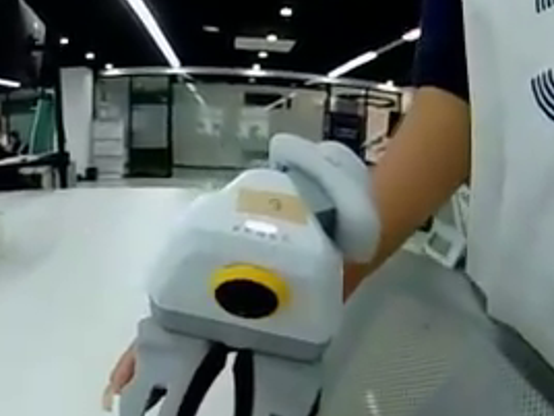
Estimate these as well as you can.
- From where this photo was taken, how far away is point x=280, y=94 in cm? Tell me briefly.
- The scene depth at point x=280, y=94 is 626.8 centimetres.
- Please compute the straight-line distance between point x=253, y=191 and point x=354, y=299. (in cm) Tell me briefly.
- The 3D distance between point x=253, y=191 and point x=354, y=299 comes to 24.6 centimetres.
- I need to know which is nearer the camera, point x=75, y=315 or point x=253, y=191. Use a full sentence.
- From the camera's viewpoint, the closer of point x=75, y=315 and point x=253, y=191 is point x=253, y=191.
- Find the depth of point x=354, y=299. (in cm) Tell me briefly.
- Point x=354, y=299 has a depth from the camera of 38.0 centimetres.
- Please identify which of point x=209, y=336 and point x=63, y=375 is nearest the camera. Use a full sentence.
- Of point x=209, y=336 and point x=63, y=375, nearest the camera position is point x=209, y=336.
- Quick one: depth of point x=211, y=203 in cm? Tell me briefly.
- The camera sees point x=211, y=203 at a depth of 15.6 centimetres.
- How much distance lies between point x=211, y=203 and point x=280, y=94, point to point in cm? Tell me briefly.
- The 3D distance between point x=211, y=203 and point x=280, y=94 comes to 633.3 centimetres.
